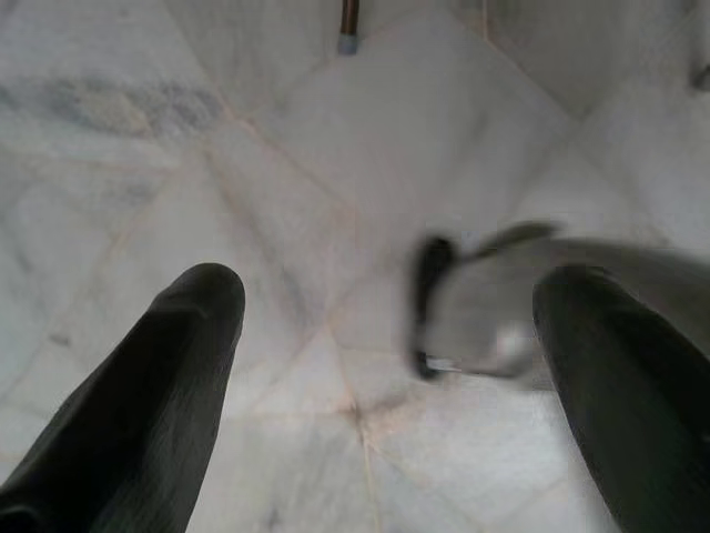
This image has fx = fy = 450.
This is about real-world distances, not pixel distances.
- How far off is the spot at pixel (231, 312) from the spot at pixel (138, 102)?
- 56.3 cm
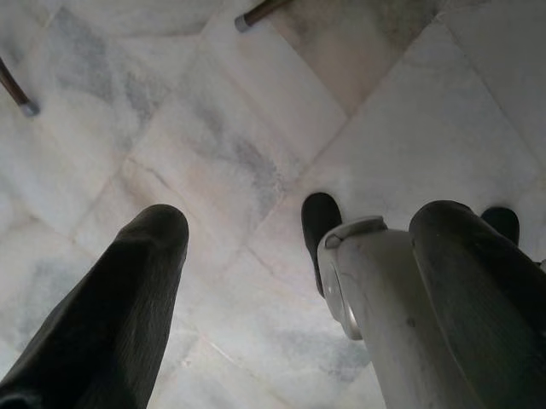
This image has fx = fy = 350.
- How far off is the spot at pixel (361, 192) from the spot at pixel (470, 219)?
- 48.6 cm
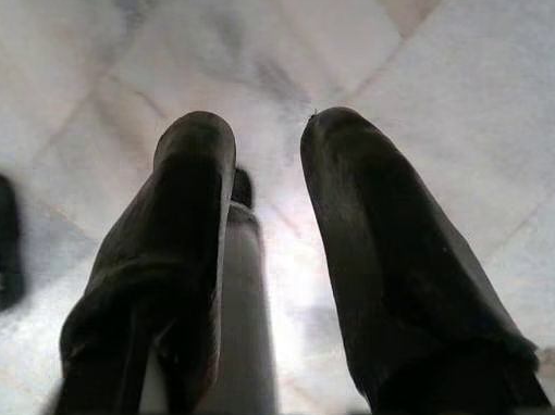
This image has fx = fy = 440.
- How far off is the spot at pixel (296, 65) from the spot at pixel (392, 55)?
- 12.4 cm
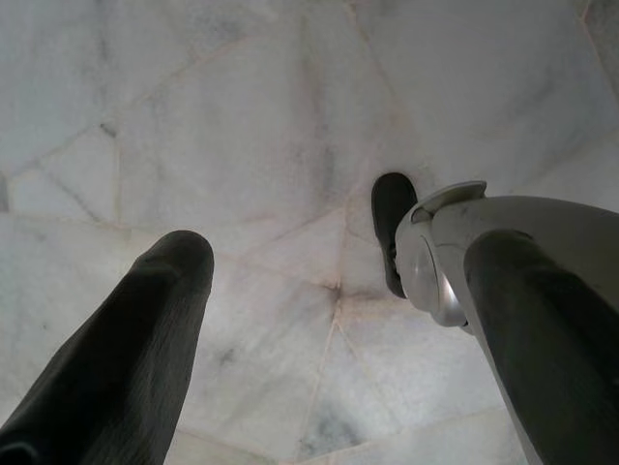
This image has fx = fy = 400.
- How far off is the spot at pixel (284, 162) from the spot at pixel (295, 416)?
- 39.2 cm
